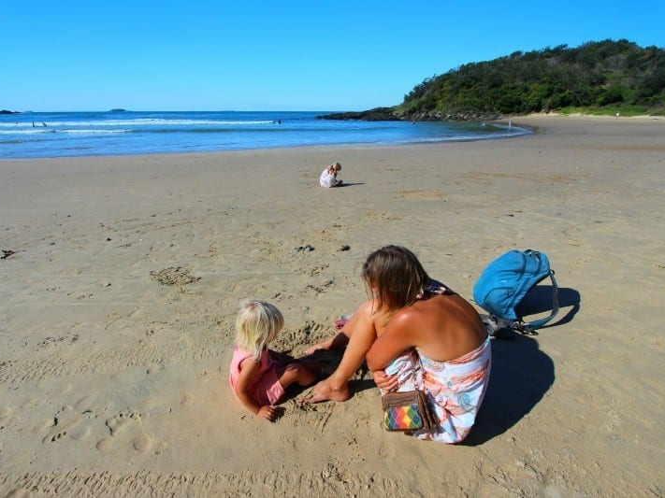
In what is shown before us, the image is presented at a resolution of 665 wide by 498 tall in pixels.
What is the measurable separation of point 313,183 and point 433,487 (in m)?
8.61

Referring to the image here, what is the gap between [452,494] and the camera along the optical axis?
2.24 meters

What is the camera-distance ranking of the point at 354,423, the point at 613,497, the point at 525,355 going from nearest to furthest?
1. the point at 613,497
2. the point at 354,423
3. the point at 525,355

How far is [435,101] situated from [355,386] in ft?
247

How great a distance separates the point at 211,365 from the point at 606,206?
22.7ft

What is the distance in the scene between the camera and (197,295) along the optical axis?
442 centimetres

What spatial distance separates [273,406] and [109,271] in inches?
120

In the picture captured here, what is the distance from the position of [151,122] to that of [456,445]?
5815cm

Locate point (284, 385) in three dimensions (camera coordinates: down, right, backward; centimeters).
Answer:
(86, -30, -292)

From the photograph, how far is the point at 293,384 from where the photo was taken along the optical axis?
3090 millimetres

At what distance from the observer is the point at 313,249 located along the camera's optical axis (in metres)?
5.66

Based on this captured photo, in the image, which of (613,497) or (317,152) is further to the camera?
(317,152)

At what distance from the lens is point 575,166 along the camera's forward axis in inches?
485

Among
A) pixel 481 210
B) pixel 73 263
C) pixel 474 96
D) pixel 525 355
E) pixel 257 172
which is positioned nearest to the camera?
pixel 525 355

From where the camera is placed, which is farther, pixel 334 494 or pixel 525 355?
pixel 525 355

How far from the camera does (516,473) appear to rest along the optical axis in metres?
2.34

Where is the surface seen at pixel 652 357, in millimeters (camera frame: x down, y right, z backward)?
(761, 2243, -3270)

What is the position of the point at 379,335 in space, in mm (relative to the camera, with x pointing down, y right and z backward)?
(477, 256, -2547)

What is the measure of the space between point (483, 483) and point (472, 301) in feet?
6.90

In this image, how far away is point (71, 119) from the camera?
229 ft

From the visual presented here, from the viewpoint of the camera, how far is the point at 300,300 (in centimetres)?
427

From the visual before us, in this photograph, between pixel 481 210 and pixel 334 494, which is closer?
pixel 334 494

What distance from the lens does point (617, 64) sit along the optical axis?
67232mm
